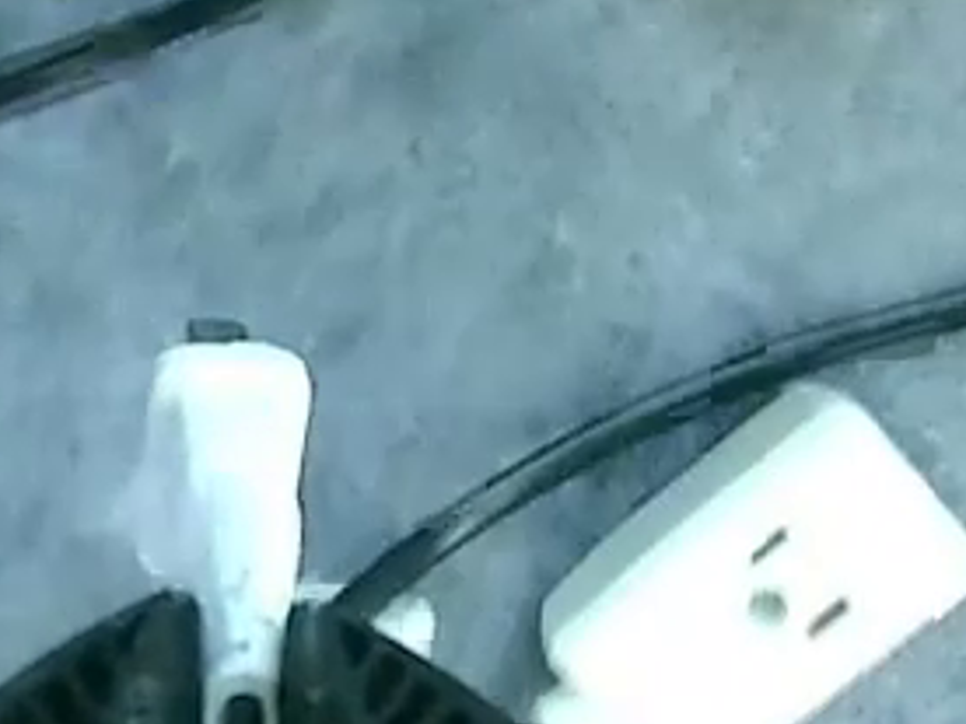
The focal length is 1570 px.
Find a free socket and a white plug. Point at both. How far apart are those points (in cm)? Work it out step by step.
Free socket: pixel (761, 578), depth: about 19.6 cm
White plug: pixel (222, 463), depth: about 13.5 cm
Gap across the image: about 6.4 cm
Depth gap = 19.6 - 13.5 = 6.1 cm
Straight-line distance = sqrt(gap across the image^2 + depth gap^2) = sqrt(6.4^2 + 6.1^2) = 8.8 cm
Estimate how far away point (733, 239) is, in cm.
20.9
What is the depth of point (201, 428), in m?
0.14
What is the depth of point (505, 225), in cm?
20.7
